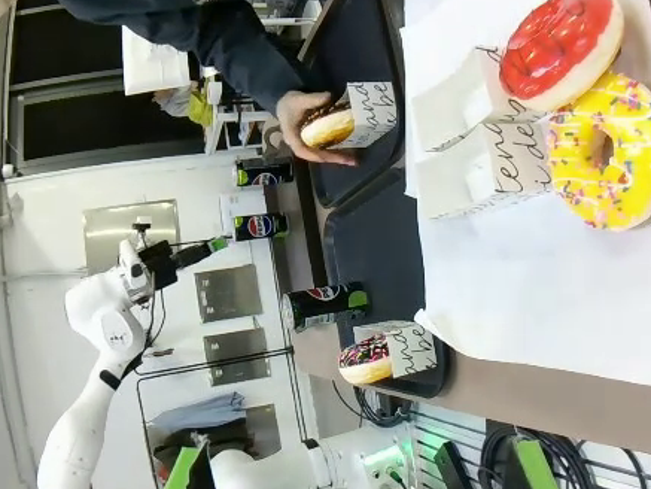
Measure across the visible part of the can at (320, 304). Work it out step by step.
Physical size ≈ 12.2 cm
Edge pixels: (283, 314), (367, 294)
Size in pixels = sqrt((367 - 283)^2 + (314 - 294)^2) = 86 px
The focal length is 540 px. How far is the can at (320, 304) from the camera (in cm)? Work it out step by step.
Depth = focal length * physical size / size in pixels = 540 * 12.2 / 86 = 76.6 cm
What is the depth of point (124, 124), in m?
3.240
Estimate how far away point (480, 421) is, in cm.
79.8
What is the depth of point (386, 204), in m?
0.656
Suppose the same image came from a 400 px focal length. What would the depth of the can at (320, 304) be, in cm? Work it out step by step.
Depth = focal length * physical size / size in pixels = 400 * 12.2 / 86 = 56.7 cm
